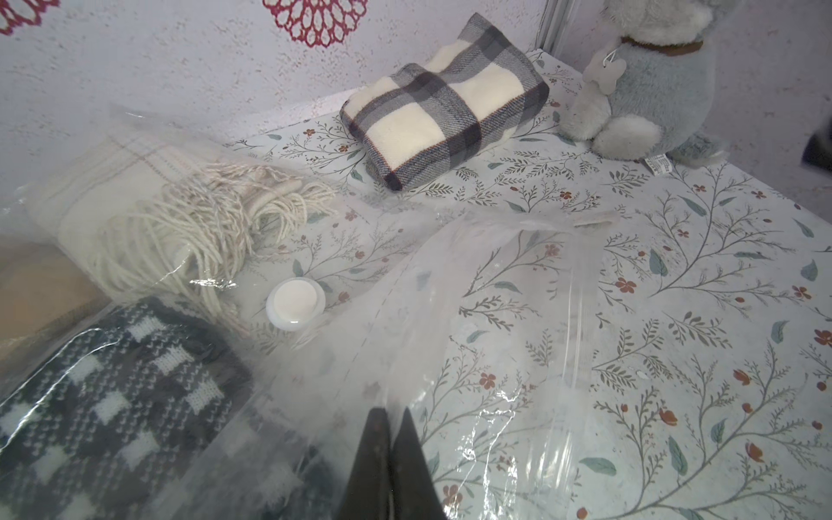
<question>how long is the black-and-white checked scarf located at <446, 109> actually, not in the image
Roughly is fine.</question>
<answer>261 millimeters</answer>
